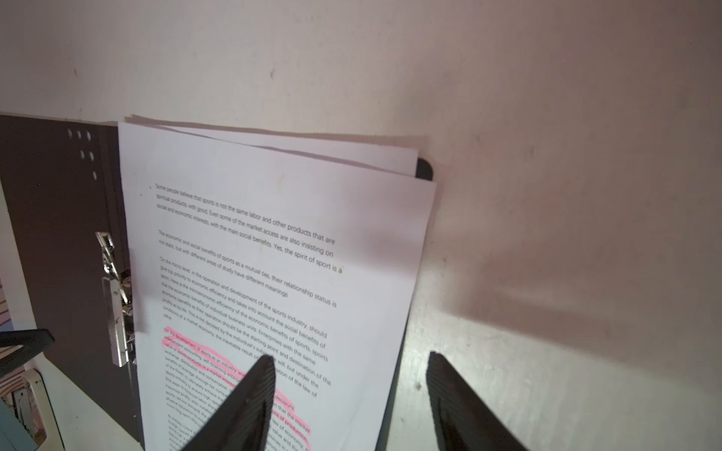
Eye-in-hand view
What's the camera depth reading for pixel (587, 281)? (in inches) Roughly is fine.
approximately 3 inches
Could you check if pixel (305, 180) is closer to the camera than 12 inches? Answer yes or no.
yes
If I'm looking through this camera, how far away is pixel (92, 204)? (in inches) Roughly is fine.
approximately 9 inches
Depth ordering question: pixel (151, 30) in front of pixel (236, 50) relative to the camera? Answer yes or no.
no
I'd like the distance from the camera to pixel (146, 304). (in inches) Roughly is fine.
approximately 8 inches
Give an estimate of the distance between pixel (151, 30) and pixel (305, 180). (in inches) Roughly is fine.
approximately 5 inches
